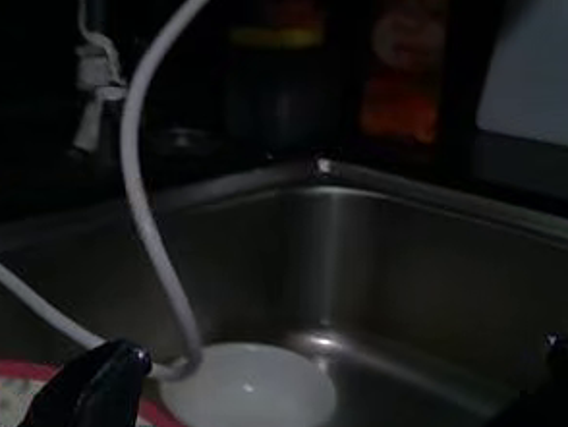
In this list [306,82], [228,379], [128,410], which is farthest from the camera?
[306,82]

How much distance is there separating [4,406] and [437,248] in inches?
19.09

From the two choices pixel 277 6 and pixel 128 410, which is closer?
pixel 128 410

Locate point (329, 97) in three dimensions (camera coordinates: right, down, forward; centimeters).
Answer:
(4.9, -12.2, 82.1)

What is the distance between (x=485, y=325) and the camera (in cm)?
69.5

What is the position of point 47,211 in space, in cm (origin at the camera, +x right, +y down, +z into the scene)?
(-17.2, -0.1, 56.4)

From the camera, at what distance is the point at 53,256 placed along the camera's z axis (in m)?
0.56

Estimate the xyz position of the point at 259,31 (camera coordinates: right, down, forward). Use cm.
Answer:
(-2.3, -17.7, 75.6)

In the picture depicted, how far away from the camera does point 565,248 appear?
25.69 inches

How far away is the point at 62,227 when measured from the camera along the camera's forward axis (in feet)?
1.86

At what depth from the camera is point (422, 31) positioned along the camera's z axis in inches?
31.29

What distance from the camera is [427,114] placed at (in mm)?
815

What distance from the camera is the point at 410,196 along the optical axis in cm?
74.3

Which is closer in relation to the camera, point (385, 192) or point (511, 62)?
point (385, 192)

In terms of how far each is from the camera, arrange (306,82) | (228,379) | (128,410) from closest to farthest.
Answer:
1. (128,410)
2. (228,379)
3. (306,82)

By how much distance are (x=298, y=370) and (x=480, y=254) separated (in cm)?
19.2

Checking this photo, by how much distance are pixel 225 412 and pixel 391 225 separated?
0.24 meters

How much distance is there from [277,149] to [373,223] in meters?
0.12

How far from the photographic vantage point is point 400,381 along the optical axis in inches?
28.50

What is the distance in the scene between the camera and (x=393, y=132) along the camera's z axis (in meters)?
0.82

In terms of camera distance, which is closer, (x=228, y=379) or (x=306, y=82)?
(x=228, y=379)

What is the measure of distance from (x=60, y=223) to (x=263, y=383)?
0.22 meters

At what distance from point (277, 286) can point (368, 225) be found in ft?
0.35
